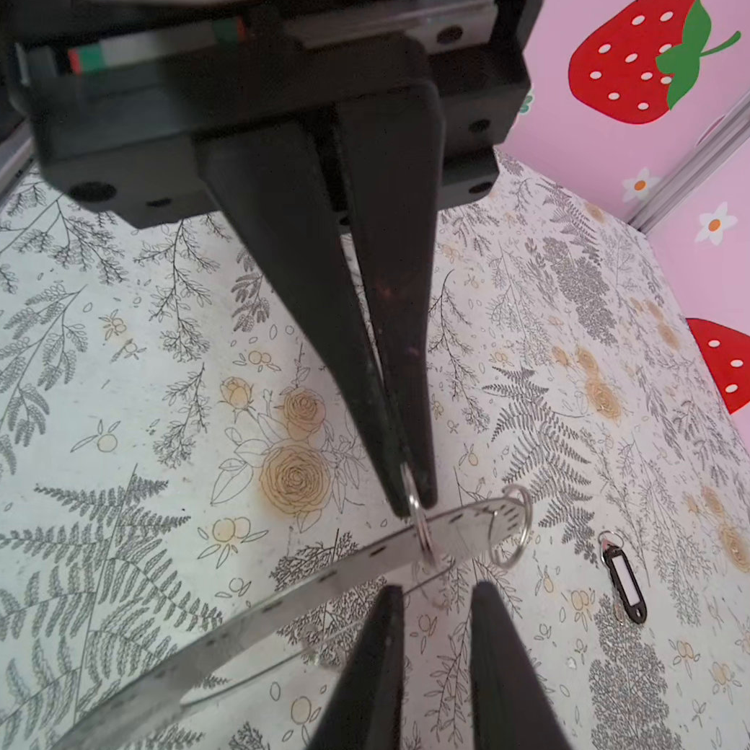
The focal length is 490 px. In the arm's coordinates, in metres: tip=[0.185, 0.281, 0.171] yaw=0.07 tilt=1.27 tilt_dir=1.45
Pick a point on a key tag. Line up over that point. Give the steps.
Key tag: at (615, 559)
Where the gripper would land: (213, 720)
Offset right in the picture: about 0.253 m
Offset up in the picture: about 0.102 m
Picture right, in the arm's axes = (cos(yaw), sin(yaw)) = (cos(0.07), sin(0.07)) = (0.998, 0.070)
Picture up, in the arm's axes = (-sin(yaw), cos(yaw)) = (-0.070, 0.998)
Move = offset right * picture right + offset up * picture up = 0.253 * (0.998, 0.070) + 0.102 * (-0.070, 0.998) = (0.245, 0.120) m
Target = tip + move = (0.185, 0.281) + (0.245, 0.120) = (0.430, 0.401) m
Distance to move = sqrt(0.245^2 + 0.120^2) = 0.273 m
Lined up before moving (within 0.02 m)? 0.273 >= 0.02, so no
